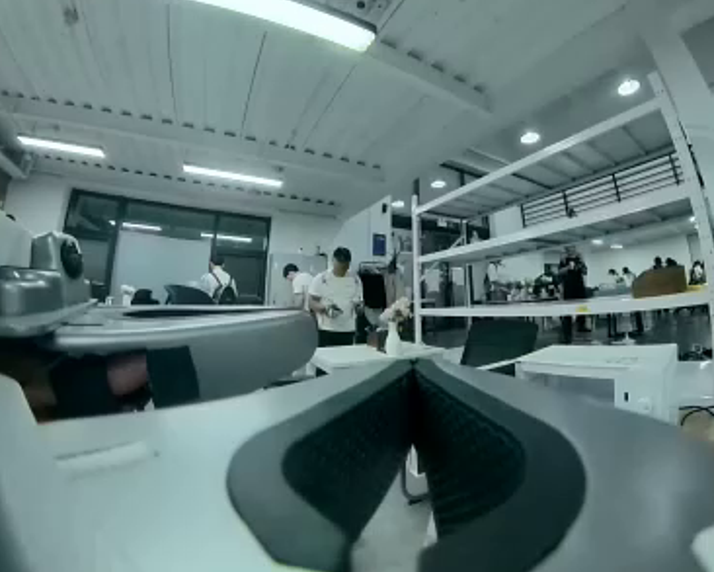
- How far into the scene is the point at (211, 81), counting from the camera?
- 2134 millimetres
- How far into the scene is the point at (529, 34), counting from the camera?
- 1324 millimetres
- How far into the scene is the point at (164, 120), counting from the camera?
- 2704 millimetres
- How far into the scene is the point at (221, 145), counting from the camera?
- 3056 millimetres
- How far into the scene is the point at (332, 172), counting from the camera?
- 3606 millimetres
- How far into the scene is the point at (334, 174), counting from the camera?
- 3634 millimetres
